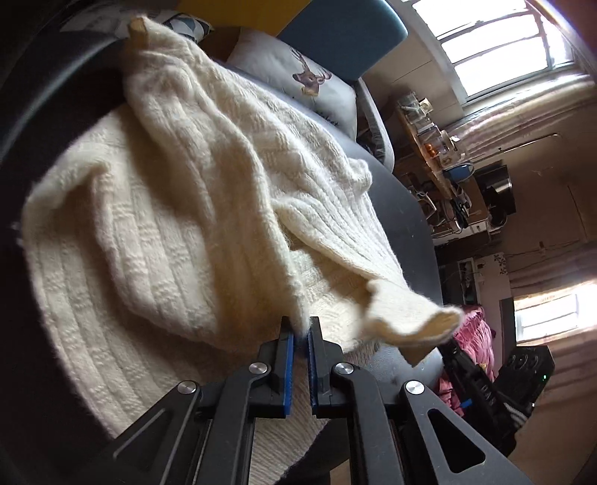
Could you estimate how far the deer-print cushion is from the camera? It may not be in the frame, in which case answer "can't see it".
53.7 cm or so.
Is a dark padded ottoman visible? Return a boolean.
True
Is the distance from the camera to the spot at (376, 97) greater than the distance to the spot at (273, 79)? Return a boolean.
True
